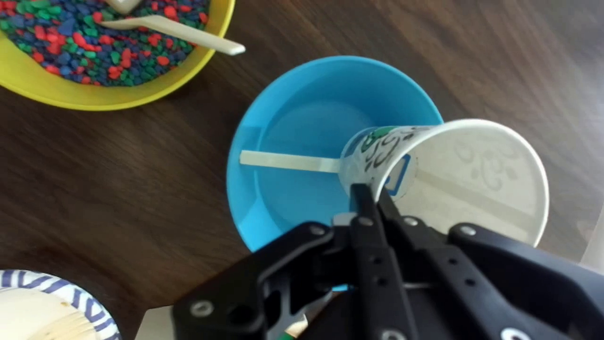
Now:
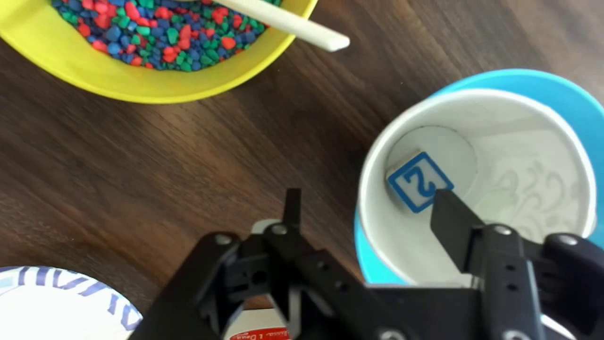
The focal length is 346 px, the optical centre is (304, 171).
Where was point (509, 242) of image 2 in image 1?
on the gripper
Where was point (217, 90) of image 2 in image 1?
[155, 97]
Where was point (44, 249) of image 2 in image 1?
[6, 258]
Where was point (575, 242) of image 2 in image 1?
on the gripper
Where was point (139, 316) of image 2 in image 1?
[102, 308]
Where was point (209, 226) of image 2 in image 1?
[163, 224]
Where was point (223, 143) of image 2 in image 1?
[169, 148]
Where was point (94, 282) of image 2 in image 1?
[57, 279]
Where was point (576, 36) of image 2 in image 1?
[448, 42]
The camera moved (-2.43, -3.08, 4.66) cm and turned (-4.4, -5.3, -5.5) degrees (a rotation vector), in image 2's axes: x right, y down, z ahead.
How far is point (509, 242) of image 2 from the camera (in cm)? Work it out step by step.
Match in image 1: it moves with the camera, so can't triangulate
Estimated depth ≈ 11.4 cm
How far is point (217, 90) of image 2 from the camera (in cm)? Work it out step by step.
Match in image 1: (155, 97)
Lens distortion: small
With the camera's turn undone = (155, 97) rotated by (4.4, 5.3, 5.5) degrees = (198, 59)
Shift in y = 59 - 90 = -31 px
Pixels from centre = 59 - 171 = -112 px
Depth = (focal length · move down - pixels from centre · move ahead) / shift = (346 · (-3.08) - (-112) · 4.66) / (-31) = (-1065.68 - (-521.92)) / (-31) = -543.76 / (-31) = 17.5 cm
